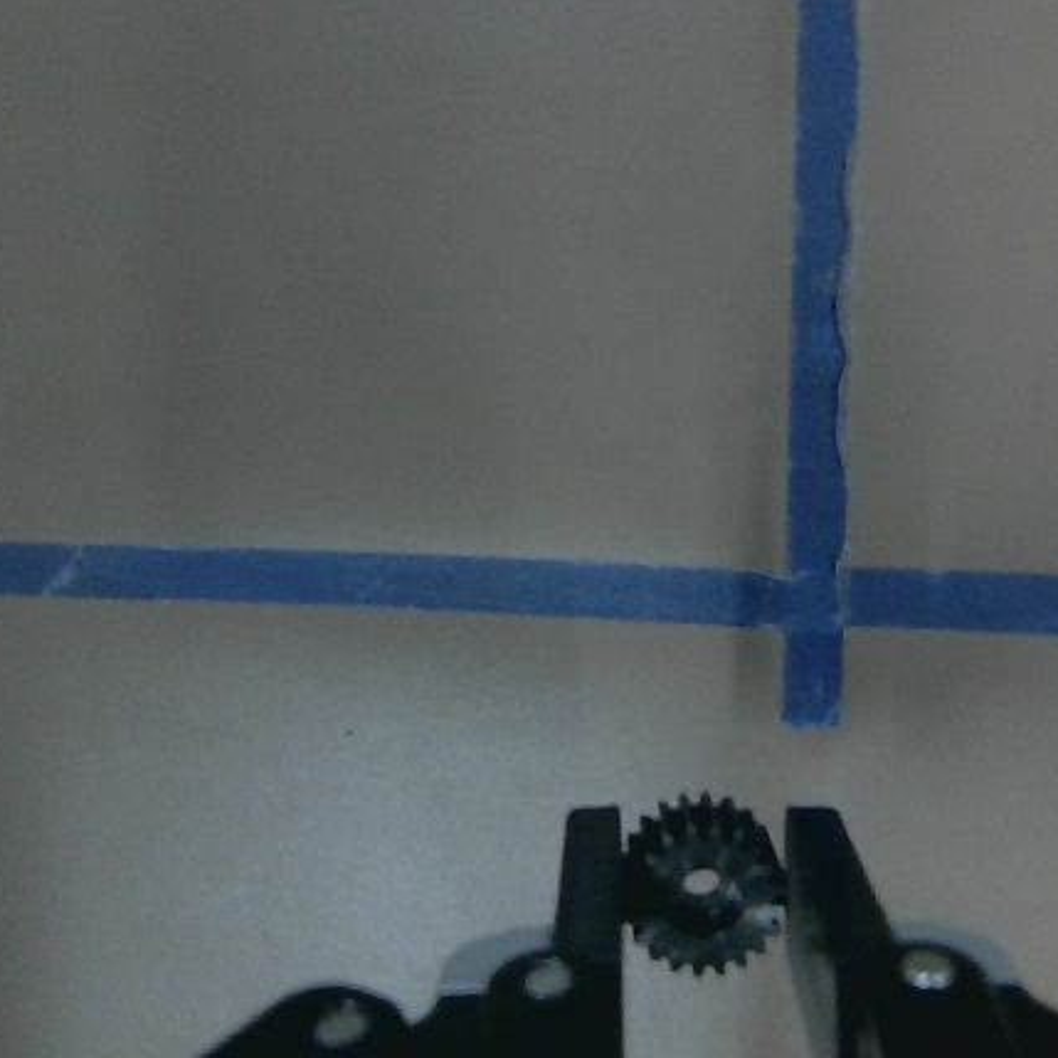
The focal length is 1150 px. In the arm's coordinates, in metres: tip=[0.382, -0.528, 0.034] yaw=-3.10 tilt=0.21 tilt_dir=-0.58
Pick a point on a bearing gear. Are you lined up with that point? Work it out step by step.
Bearing gear: pixel (694, 874)
Spot straight below the gripper: (703, 879)
Error right in the image ≈ -0.001 m
Error up in the image ≈ 0.002 m
Image right, in the arm's axes = (cos(yaw), sin(yaw)) = (cos(-3.10), sin(-3.10)) = (-0.999, -0.042)
Image up, in the arm's axes = (-sin(yaw), cos(yaw)) = (0.042, -0.999)
Move = error right × image right + error up × image up = -0.001 × (-0.999, -0.042) + 0.002 × (0.042, -0.999) = (0.001, -0.002) m
New position = tip + move = (0.382, -0.528) + (0.001, -0.002) = (0.383, -0.530) m
Distance to move = √(0.001² + (-0.002)²) = 0.002 m
Lined up (within 0.02 m)? 0.002 < 0.02, so yes
